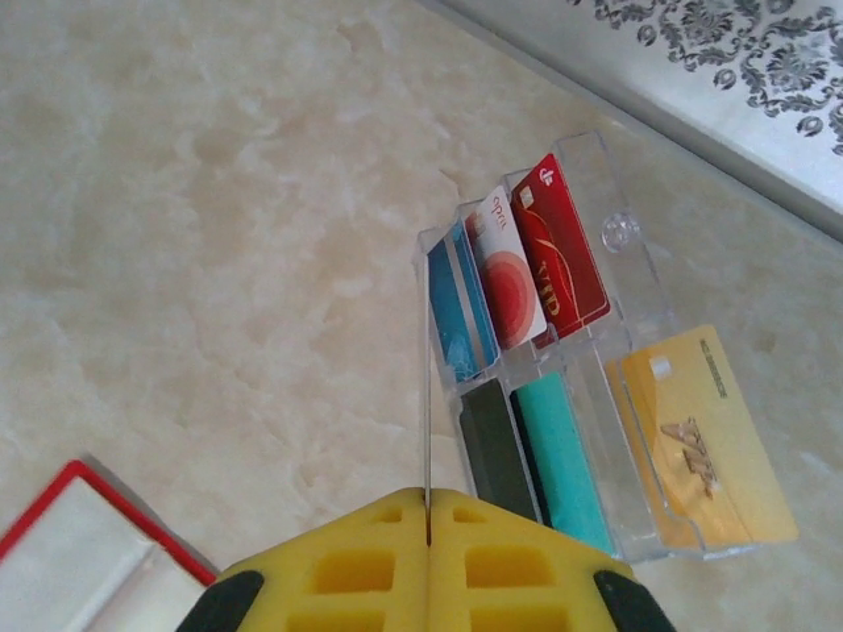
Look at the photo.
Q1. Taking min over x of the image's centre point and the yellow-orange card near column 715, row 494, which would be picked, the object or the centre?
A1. The centre.

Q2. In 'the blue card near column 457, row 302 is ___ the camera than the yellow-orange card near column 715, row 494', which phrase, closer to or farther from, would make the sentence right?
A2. Farther from.

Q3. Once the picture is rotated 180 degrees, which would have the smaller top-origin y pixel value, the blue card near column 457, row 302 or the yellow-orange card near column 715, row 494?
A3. The yellow-orange card.

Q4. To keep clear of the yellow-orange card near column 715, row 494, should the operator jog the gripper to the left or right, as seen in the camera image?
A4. Left.

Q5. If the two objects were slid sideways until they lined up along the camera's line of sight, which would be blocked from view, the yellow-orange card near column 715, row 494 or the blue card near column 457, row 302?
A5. The blue card.

